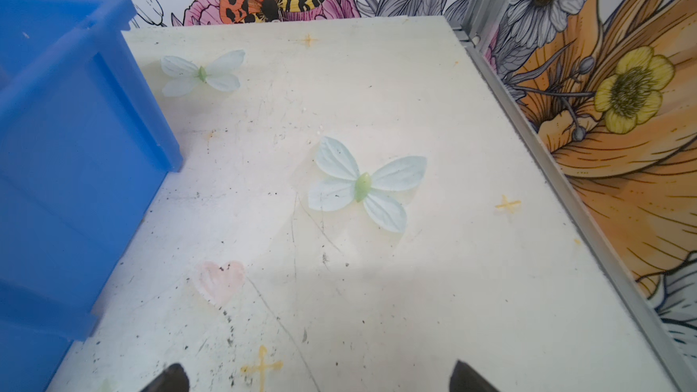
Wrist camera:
<question>Camera distance of the blue bin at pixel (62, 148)? No need to be exact. Answer in a sentence.</question>
<answer>Relative to the camera, the blue bin sits at a depth of 14 cm.</answer>
<question>Say whether the arm needs to shift left or right to align with the blue bin. Answer in a sentence.</question>
<answer>Aligning the TCP with the blue bin requires a shift to the left.</answer>
